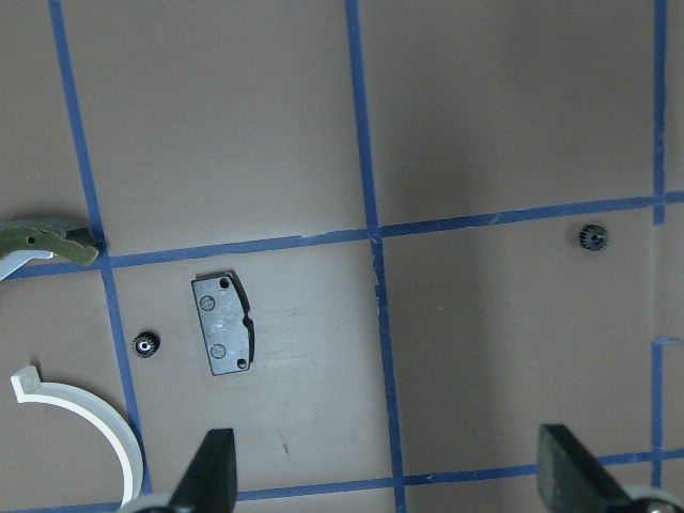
Measured along the approach axis, the fingertips are short of the small black toothed bearing gear @ (145, 344) by 11.1 in.
